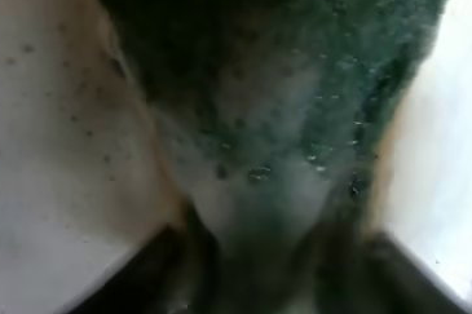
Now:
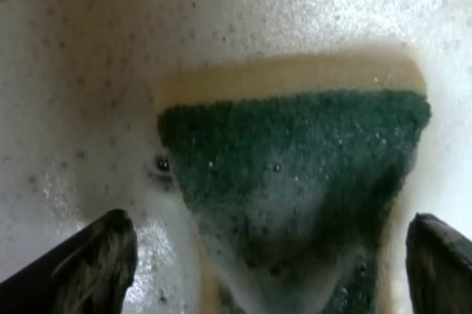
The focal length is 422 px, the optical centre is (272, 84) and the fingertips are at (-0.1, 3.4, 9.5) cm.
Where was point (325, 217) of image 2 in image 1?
[317, 111]
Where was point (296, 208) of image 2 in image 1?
[280, 94]
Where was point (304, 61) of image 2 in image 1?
out of view
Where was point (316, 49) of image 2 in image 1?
out of view
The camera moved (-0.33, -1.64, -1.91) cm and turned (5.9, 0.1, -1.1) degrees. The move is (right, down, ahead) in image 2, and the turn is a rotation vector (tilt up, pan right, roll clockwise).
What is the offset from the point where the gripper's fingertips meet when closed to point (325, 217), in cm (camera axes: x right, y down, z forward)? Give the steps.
Same point in image 1: (317, 111)
Lens distortion: small
With the camera's turn undone = (317, 111) rotated by (-5.9, -0.1, 1.1) degrees = (316, 156)
Disparity in y = 156 - 217 = -61 px
Pixels from centre = 156 - 84 = 72 px
Depth = (focal length * move down - pixels from centre * move ahead) / disparity = (422 * (-1.64) - 72 * (-1.91)) / (-61) = (-692.08 - (-137.52)) / (-61) = -554.56 / (-61) = 9.1 cm
Right of the camera = (x - centre x) * depth / focal length = (325 - 272) * 9.1 / 422 = 1.1 cm
Down from the camera = (y - centre y) * depth / focal length = (217 - 84) * 9.1 / 422 = 2.9 cm
Offset = (right, down, depth) - fingertips = (1.1, 2.9, 9.1) - (-0.1, 3.4, 9.5) = (1.2, -0.5, -0.4) cm
Is that point where the fingertips would close? yes
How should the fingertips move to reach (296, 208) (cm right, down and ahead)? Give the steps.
Same point in image 1: (280, 94)
Lens distortion: small
With the camera's turn undone = (280, 94) rotated by (-5.9, -0.1, 1.1) degrees = (279, 138)
Disparity in y = 138 - 208 = -70 px
Pixels from centre = 138 - 84 = 54 px
Depth = (focal length * move down - pixels from centre * move ahead) / disparity = (422 * (-1.64) - 54 * (-1.91)) / (-70) = (-692.08 - (-103.14)) / (-70) = -588.94 / (-70) = 8.4 cm
Right of the camera = (x - centre x) * depth / focal length = (296 - 272) * 8.4 / 422 = 0.5 cm
Down from the camera = (y - centre y) * depth / focal length = (208 - 84) * 8.4 / 422 = 2.5 cm
Offset = (right, down, depth) - fingertips = (0.5, 2.5, 8.4) - (-0.1, 3.4, 9.5) = (0.6, -0.9, -1.1) cm
Is that point where the fingertips would close? maybe
